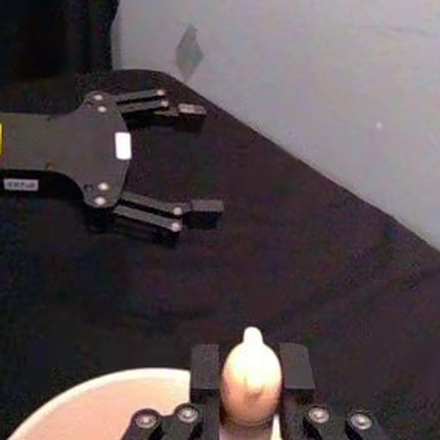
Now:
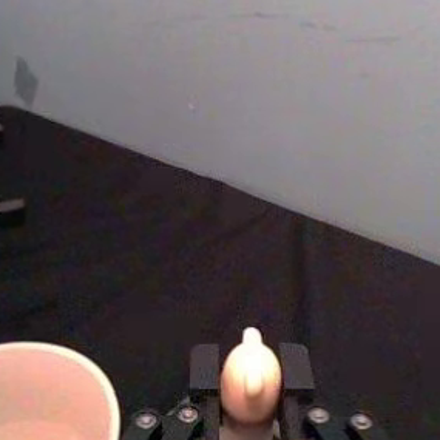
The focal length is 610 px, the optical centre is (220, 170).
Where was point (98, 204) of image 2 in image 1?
[253, 207]
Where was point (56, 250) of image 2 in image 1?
[207, 249]
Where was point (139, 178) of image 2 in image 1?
[299, 188]
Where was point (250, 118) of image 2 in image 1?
out of view
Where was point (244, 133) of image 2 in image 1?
[437, 173]
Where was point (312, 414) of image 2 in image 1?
on the gripper
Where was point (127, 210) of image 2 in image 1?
[285, 223]
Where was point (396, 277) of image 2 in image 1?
out of view
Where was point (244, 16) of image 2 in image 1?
out of view
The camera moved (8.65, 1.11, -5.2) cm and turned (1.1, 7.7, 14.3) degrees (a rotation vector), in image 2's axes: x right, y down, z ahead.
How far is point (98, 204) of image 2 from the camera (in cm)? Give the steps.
In image 1: (253, 207)
Lens distortion: small
Corrected for the turn = (253, 207) rotated by (-1.1, -7.7, -14.3) degrees = (181, 220)
Parallax in x = 181 − 98 = 83 px
Pixels from centre = 181 − 220 = -39 px
Depth = (focal length × move right − pixels from centre × move ahead) / parallax = (610 × 8.65 − (-39) × (-5.2)) / 83 = (5276.5 − 202.8) / 83 = 5073.7 / 83 = 61.1 cm
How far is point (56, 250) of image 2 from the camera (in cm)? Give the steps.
In image 1: (207, 249)
Lens distortion: small
Corrected for the turn = (207, 249) rotated by (-1.1, -7.7, -14.3) degrees = (147, 273)
Parallax in x = 147 − 56 = 91 px
Pixels from centre = 147 − 220 = -73 px
Depth = (focal length × move right − pixels from centre × move ahead) / parallax = (610 × 8.65 − (-73) × (-5.2)) / 91 = (5276.5 − 379.6) / 91 = 4896.9 / 91 = 53.8 cm
